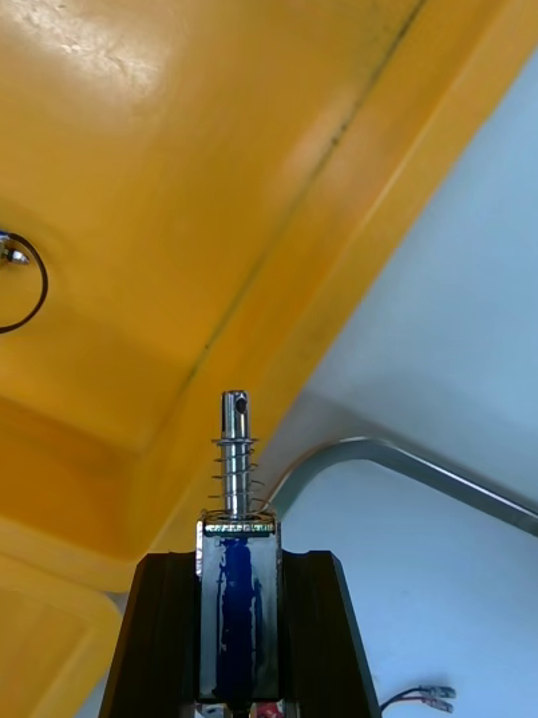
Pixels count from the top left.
Figure out whether pixel (320, 138) or pixel (340, 423) is nearer the camera. Reply in plain English. Answer: Pixel (320, 138) is closest.
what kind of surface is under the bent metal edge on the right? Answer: smooth, pale bluish-white surface
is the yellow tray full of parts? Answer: No, most of what's visible of it is empty.
whats closer to the camera pixel (139, 98) or the point @ (360, 452)
Reply in plain English. Answer: pixel (139, 98)
Is pixel (522, 8) in excess of 8.3 centimeters from the lens? Answer: Yes
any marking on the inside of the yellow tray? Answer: Yes, a thin dark line runs diagonally along it, with a few dark specks.
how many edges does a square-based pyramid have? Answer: eight edges
